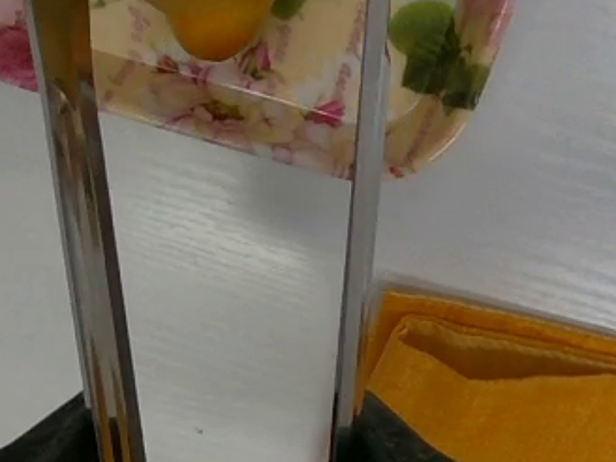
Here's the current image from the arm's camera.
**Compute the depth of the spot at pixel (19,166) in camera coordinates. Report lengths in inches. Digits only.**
8

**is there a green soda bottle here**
No

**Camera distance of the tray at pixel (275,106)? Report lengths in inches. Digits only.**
7

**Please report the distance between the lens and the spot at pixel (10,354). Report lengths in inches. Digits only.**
9

